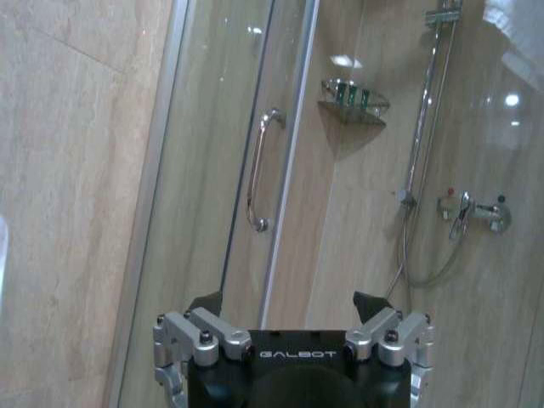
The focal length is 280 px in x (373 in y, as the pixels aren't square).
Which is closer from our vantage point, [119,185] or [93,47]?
[93,47]

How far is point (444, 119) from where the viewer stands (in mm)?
1050

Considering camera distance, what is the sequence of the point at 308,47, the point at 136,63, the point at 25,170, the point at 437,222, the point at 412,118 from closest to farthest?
1. the point at 308,47
2. the point at 25,170
3. the point at 136,63
4. the point at 437,222
5. the point at 412,118

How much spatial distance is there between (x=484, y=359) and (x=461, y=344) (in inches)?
2.59

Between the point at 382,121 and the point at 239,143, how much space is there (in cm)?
90.5

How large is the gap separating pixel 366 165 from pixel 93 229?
3.470ft

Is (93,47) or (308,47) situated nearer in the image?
(308,47)

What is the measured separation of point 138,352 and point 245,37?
2.123ft

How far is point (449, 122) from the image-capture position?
1.035 m

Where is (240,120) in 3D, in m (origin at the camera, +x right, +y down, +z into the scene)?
(-0.065, -0.125, 0.531)

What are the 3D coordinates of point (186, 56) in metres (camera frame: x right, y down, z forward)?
(-0.237, -0.304, 0.744)

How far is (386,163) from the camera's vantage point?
3.921ft

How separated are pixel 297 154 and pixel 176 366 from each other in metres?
1.071

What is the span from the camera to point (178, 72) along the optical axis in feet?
2.476

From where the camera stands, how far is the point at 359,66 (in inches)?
52.74

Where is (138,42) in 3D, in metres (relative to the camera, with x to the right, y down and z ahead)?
(-0.355, -0.321, 0.721)

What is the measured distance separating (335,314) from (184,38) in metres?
1.044

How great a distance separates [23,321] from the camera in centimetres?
64.7

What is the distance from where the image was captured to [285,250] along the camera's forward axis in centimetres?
122.1

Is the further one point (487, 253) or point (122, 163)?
point (487, 253)

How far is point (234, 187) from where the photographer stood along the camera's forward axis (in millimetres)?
524

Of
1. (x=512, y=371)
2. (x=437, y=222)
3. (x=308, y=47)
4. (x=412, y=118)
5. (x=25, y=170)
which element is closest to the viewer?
(x=308, y=47)

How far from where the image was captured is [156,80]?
0.764 m
